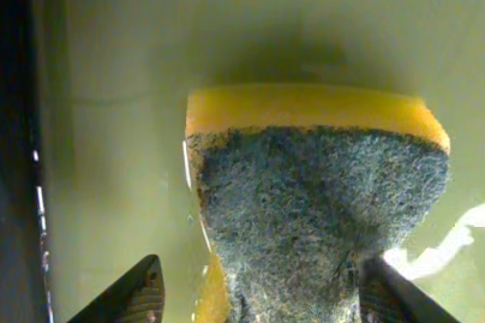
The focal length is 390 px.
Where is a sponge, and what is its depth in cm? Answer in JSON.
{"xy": [319, 159], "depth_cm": 7.4}
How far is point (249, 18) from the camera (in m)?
0.088
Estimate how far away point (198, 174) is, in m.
0.076
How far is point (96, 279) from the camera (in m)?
0.118
